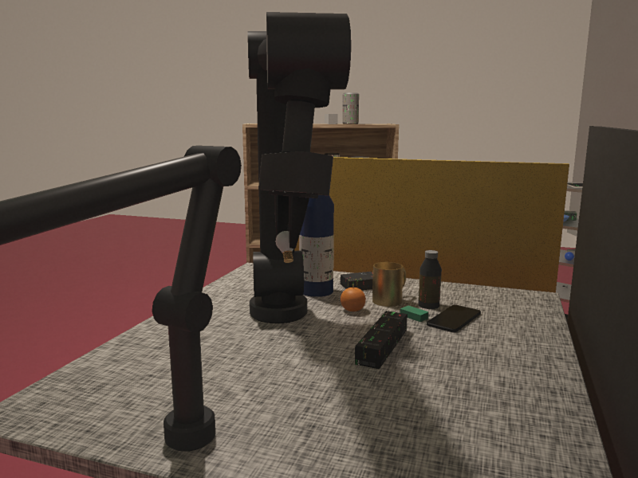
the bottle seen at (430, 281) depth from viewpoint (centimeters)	125.4
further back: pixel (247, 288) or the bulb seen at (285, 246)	pixel (247, 288)
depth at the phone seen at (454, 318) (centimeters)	119.0
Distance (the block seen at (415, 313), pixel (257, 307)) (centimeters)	35.5
